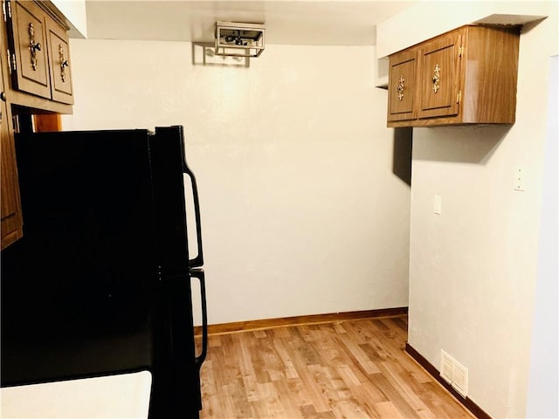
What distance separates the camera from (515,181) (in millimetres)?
2297

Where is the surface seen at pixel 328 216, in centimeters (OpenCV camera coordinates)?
(42, 6, 395)

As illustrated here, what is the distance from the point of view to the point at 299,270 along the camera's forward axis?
3.97 metres

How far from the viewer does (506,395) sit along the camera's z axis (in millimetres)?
2406

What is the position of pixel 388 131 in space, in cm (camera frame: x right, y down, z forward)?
(92, -66, 394)

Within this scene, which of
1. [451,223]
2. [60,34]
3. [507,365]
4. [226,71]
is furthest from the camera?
[226,71]

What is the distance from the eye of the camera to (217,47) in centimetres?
318

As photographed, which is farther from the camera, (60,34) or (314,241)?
(314,241)

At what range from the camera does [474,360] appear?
8.70 ft

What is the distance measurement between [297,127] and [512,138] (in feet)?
5.92

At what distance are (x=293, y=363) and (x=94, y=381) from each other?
85.3 inches

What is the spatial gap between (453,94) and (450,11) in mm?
410

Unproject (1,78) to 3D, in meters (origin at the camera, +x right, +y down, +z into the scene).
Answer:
(-0.77, -0.36, 1.28)

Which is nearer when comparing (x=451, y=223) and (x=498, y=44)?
(x=498, y=44)

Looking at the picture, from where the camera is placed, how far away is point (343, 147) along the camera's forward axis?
388 cm

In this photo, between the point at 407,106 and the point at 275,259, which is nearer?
the point at 407,106

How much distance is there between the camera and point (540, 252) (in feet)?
7.16

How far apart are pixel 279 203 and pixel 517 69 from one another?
6.73 feet

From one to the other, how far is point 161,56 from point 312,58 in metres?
1.18

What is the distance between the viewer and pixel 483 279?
2.57 metres

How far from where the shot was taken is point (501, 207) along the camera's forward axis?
7.90 feet

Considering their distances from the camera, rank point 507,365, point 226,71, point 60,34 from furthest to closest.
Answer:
point 226,71
point 507,365
point 60,34

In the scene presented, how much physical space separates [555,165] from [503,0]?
0.78 meters
